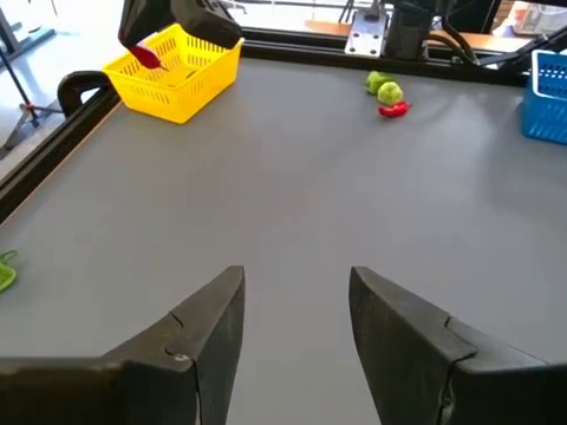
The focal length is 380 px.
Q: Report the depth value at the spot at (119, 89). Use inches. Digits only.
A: 17.5
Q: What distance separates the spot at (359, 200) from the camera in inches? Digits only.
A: 14.7
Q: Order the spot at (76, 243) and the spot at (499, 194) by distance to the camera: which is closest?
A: spot at (76, 243)
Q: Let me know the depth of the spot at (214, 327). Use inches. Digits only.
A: 2.6
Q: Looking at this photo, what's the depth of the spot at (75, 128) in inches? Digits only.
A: 16.6
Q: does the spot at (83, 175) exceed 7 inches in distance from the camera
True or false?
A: true
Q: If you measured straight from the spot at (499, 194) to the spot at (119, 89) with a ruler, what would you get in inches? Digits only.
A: 16.9
